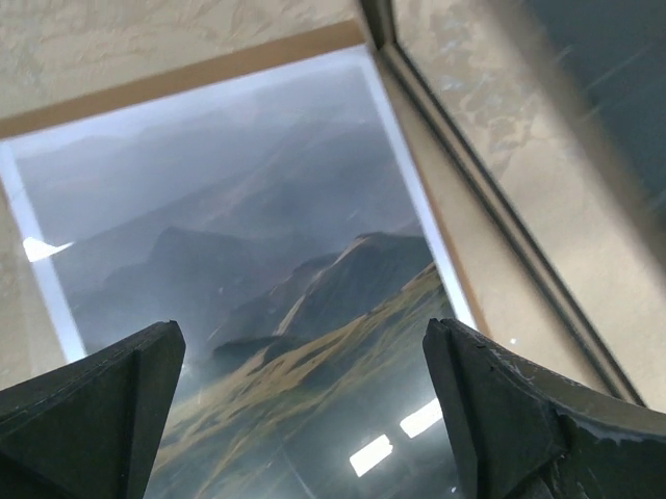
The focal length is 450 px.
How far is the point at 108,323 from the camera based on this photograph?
317 mm

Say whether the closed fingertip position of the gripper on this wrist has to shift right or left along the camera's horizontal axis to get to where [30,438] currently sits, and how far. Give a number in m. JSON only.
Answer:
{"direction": "left", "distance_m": 0.042}

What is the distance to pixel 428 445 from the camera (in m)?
0.36

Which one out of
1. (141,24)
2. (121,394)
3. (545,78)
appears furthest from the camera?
(545,78)

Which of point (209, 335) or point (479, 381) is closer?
point (479, 381)

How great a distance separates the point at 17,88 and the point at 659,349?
58.7 cm

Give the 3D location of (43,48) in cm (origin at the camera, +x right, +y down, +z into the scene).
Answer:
(-21.5, -14.9, 32.8)

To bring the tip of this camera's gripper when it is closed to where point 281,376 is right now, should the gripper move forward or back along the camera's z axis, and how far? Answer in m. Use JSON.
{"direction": "forward", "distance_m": 0.192}

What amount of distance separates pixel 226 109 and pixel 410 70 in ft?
0.54

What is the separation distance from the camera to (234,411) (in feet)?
1.08

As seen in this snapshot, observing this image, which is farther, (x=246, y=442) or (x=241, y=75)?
(x=241, y=75)

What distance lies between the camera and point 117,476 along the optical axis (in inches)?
4.04

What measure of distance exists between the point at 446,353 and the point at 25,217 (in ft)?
1.02

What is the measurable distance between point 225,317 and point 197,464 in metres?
0.11

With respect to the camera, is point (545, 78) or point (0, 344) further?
point (545, 78)

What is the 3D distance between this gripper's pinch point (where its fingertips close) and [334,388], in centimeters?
21.6

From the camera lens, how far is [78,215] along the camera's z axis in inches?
12.59

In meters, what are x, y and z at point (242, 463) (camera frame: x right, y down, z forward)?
(-0.067, 0.158, 0.327)

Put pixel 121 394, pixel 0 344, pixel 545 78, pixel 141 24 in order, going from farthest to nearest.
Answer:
pixel 545 78 → pixel 141 24 → pixel 0 344 → pixel 121 394

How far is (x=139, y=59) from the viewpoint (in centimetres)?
34.2

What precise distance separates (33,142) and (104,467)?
30.3 cm

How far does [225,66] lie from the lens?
356 mm

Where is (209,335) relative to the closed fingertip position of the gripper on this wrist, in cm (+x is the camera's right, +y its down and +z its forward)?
(-8.3, 3.8, 18.4)

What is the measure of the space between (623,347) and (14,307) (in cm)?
50.5

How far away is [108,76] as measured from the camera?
13.22 inches

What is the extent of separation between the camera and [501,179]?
1.316 ft

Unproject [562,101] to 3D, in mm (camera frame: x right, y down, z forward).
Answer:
(219, -141, 427)
